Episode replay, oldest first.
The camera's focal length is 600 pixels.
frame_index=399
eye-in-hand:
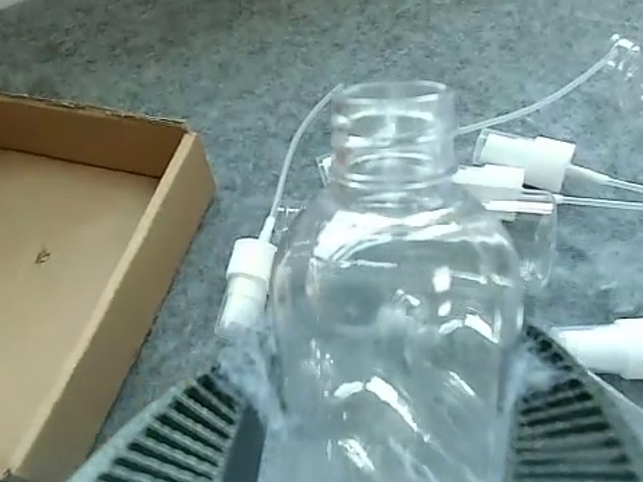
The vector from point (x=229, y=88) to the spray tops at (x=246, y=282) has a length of 5.5 inches.
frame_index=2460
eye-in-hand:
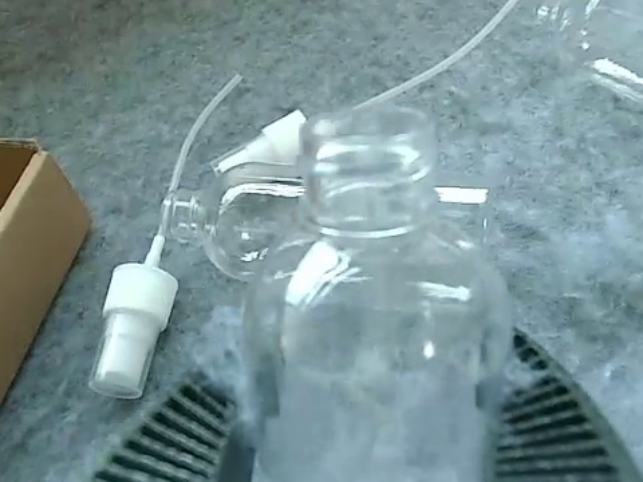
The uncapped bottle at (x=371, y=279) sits 3.8 inches from the camera.
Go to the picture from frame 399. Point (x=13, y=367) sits 10.1 inches from the camera.
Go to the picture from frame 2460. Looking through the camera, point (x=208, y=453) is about 3.8 inches away.
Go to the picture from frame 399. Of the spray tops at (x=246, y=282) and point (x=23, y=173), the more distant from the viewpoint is point (x=23, y=173).
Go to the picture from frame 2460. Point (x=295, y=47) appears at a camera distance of 11.7 inches.
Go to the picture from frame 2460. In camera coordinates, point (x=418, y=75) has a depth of 10.8 inches.
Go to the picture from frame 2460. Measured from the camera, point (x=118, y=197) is 10.1 inches away.
